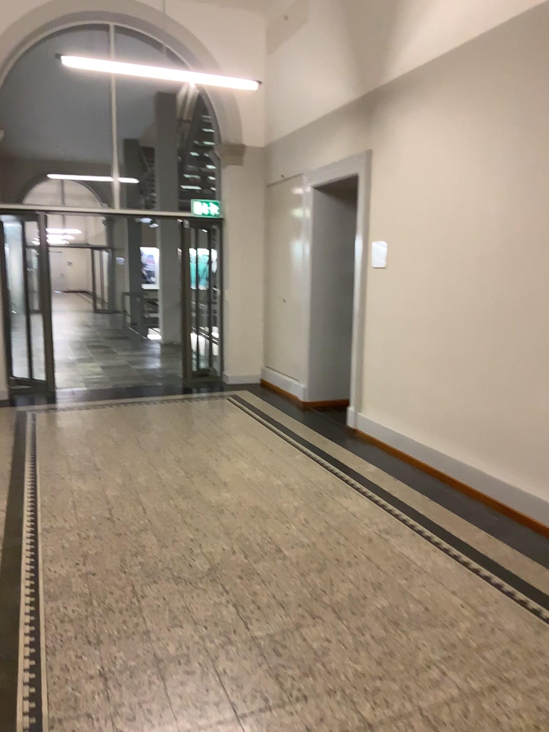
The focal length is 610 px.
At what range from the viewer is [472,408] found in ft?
13.6

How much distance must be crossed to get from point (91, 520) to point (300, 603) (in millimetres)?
1504

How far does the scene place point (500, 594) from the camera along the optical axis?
9.48ft

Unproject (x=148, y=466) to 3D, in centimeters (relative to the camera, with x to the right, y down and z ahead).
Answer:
(-95, 83, 466)

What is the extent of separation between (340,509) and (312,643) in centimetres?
145

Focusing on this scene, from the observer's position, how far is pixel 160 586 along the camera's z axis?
9.57 ft

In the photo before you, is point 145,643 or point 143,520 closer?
point 145,643

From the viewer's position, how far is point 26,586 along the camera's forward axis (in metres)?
2.89

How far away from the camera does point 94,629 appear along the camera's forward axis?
2.56 m

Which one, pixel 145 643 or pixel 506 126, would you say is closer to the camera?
pixel 145 643

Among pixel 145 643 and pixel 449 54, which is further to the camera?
pixel 449 54

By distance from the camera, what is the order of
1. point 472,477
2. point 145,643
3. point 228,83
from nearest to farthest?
point 145,643, point 472,477, point 228,83

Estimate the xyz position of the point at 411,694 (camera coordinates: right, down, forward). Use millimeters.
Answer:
(499, 1215, 2193)

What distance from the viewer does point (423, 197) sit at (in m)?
4.57

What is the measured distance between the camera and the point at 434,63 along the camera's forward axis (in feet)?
14.4

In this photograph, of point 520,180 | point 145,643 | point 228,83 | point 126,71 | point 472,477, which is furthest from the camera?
point 228,83

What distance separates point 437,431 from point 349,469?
0.72 metres

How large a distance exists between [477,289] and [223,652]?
2776mm

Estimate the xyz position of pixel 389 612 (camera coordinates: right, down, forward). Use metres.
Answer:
(0.52, 1.14, 2.73)

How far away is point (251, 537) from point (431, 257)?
7.96 feet

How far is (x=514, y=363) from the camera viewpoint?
3.74 meters

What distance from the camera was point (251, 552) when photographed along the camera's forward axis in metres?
3.29

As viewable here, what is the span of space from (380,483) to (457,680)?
6.93 ft
